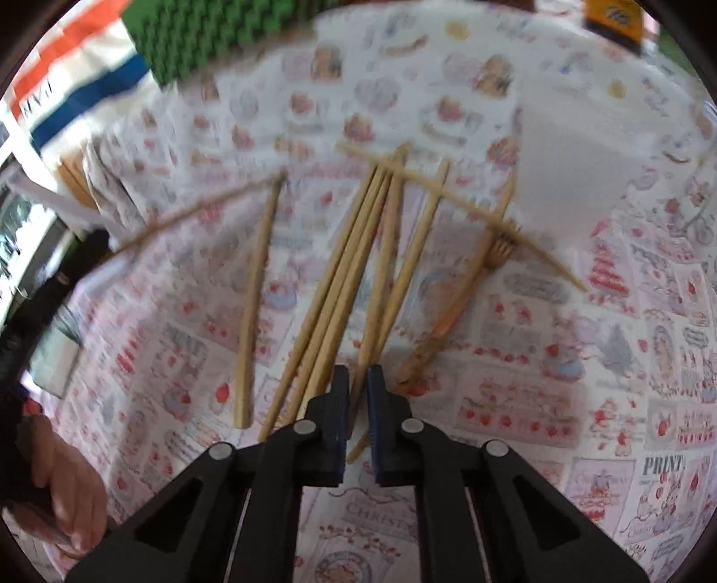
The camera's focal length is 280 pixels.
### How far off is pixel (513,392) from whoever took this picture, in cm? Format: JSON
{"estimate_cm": 11.5}

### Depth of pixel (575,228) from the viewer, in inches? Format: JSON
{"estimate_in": 5.3}

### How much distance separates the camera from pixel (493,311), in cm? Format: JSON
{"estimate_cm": 13.9}

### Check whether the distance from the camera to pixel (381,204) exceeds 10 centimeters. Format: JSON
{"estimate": true}

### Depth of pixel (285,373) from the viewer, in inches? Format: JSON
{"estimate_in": 5.7}

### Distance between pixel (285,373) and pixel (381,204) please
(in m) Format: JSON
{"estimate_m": 0.136}

